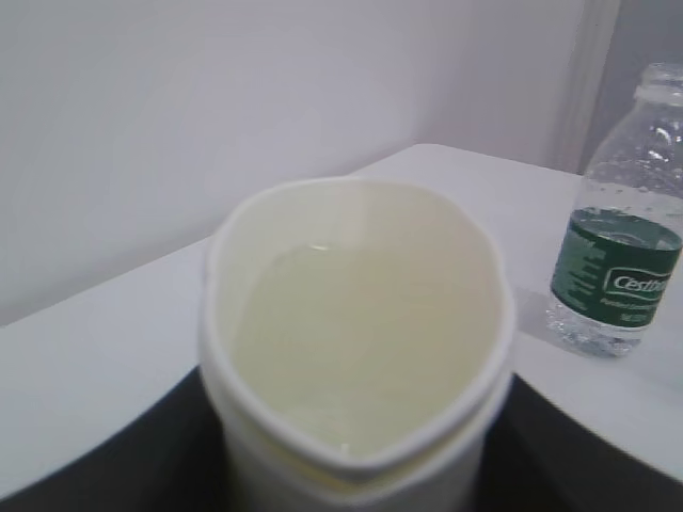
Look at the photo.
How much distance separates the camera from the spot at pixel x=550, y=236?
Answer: The depth is 47.2 cm.
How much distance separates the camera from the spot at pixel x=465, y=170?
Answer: The depth is 62.6 cm.
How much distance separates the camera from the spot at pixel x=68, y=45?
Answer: The depth is 31.0 cm.
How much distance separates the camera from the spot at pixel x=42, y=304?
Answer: The depth is 36.1 cm.
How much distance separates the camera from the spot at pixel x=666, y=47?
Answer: The depth is 119.1 cm.
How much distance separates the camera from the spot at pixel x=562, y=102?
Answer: The depth is 122.0 cm.
